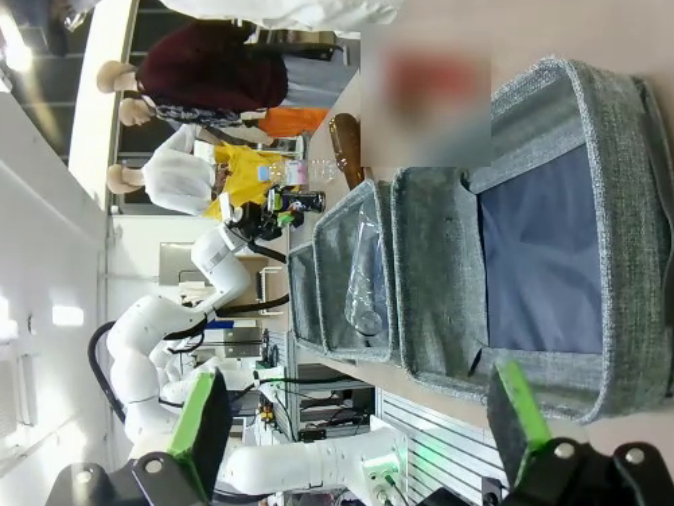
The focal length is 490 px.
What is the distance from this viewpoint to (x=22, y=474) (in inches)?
98.37

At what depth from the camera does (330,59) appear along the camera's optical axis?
2.34 metres

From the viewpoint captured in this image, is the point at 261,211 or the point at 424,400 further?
the point at 261,211

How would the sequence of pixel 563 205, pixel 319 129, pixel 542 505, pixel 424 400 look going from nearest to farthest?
pixel 542 505 → pixel 563 205 → pixel 424 400 → pixel 319 129

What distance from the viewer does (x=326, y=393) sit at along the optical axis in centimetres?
250.8

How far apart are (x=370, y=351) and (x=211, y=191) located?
2.08m

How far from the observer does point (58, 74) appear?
463.3 centimetres

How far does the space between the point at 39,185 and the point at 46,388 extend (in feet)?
5.26

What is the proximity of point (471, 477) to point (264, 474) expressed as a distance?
0.42 meters

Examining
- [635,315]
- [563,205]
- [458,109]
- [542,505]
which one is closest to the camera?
[542,505]

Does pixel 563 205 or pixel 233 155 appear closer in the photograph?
pixel 563 205

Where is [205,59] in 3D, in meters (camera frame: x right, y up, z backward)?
(-0.576, 0.839, -1.961)

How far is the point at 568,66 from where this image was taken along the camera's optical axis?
0.25 metres

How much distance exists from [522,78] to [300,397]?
92.24 inches

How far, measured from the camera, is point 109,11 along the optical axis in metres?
4.76

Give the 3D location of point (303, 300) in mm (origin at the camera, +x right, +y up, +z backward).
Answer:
(-79, -112, -1144)

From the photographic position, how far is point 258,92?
2.09 meters

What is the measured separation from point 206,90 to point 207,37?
0.800 feet

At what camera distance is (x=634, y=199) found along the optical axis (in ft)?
0.78

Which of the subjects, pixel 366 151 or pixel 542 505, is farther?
pixel 366 151

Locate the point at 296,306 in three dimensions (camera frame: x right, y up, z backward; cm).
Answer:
(-9.6, -12.6, -114.9)

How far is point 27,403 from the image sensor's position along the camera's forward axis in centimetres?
282.0

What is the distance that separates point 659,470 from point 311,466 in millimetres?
1011
